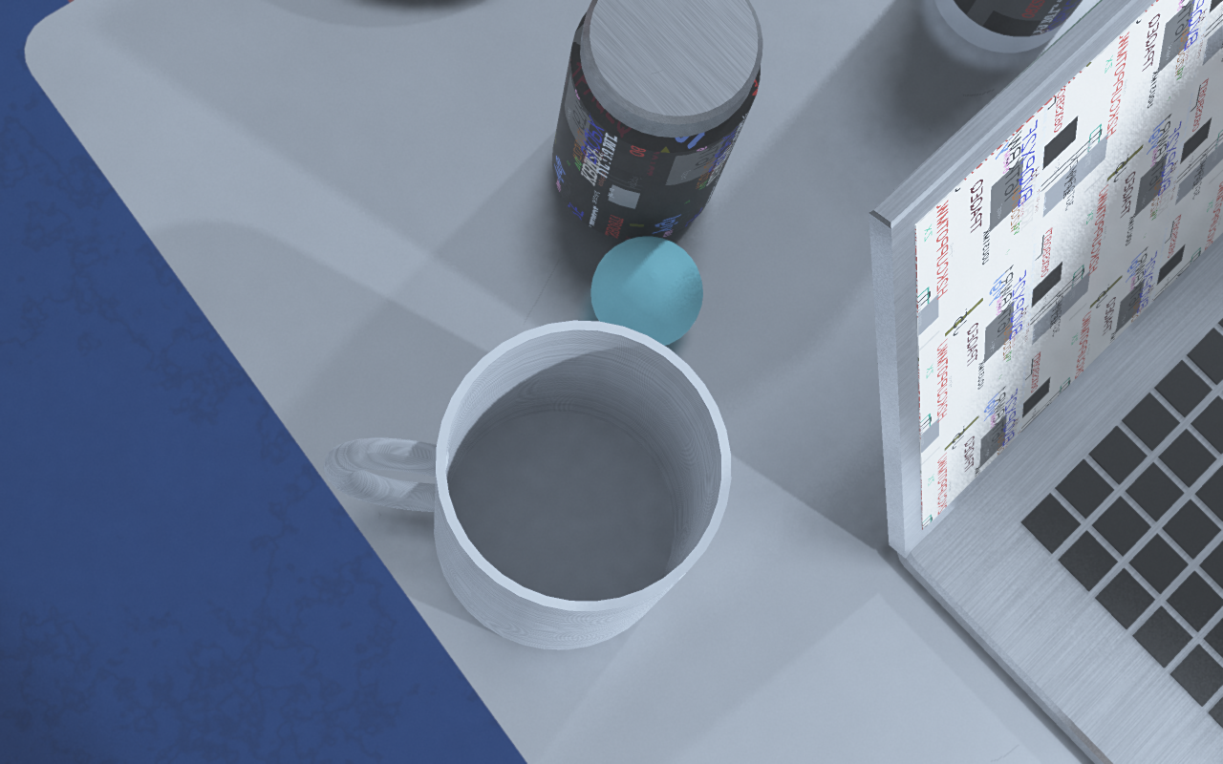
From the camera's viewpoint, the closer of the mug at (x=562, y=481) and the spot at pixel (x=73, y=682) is the mug at (x=562, y=481).
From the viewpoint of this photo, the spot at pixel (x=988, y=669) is 650 mm away.
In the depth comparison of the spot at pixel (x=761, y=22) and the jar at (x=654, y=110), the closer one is the jar at (x=654, y=110).
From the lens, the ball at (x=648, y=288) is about 630 mm away.
